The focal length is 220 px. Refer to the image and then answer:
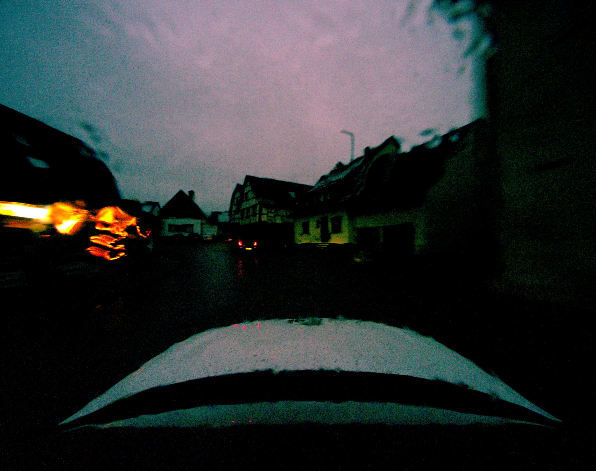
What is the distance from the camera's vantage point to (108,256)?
10327 millimetres

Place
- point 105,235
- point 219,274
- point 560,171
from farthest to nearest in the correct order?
point 105,235 > point 219,274 > point 560,171

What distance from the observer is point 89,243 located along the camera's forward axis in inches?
301

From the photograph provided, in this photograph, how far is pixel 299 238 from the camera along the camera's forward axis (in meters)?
25.1

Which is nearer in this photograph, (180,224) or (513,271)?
(513,271)

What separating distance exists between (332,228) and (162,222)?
12691mm

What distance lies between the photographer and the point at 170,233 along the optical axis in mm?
42183

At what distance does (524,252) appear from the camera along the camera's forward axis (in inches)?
149

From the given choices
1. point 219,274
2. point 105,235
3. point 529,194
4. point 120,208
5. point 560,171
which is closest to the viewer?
point 560,171

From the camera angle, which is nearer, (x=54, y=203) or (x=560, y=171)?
(x=560, y=171)

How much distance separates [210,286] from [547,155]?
8.12 metres

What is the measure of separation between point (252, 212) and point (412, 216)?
65.1ft

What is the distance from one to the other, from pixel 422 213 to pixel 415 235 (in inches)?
47.4

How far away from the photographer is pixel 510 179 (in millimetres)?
3957

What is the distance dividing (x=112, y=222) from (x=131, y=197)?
244 centimetres

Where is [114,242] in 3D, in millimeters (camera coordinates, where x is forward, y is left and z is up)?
(10618, 8938, -367)

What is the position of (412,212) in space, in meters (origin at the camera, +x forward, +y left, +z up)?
(12.00, -5.94, 1.17)

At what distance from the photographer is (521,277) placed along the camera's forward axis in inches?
151

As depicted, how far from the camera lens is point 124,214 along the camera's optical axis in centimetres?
1324

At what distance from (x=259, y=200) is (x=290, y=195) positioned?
493 centimetres

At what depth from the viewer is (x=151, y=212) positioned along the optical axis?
46.5 feet

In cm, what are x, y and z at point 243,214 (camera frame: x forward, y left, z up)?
(3092, 808, 266)

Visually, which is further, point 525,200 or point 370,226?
point 370,226
